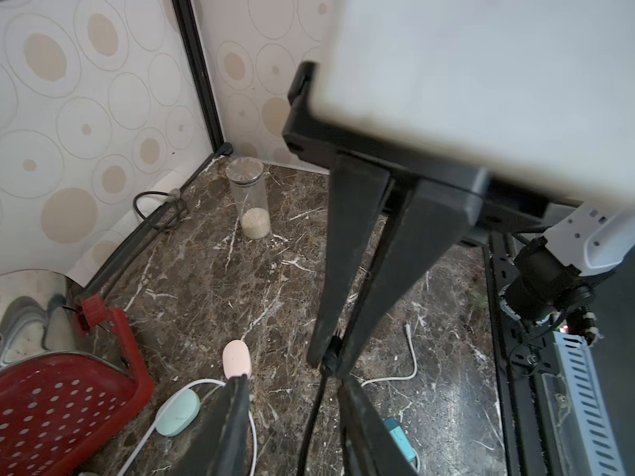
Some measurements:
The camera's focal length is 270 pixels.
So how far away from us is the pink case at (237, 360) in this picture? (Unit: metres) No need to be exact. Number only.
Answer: 0.40
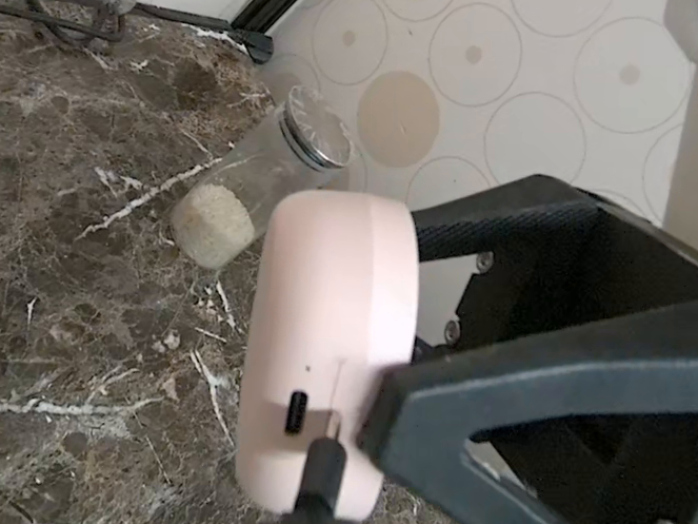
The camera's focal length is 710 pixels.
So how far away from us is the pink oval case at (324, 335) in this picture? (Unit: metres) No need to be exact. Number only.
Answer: 0.12
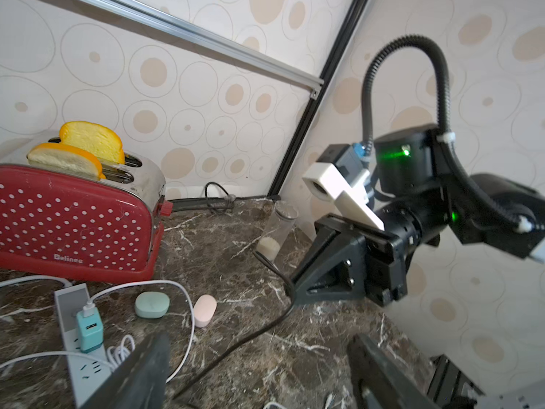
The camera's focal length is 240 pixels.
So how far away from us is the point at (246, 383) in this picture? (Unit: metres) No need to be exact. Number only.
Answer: 0.43
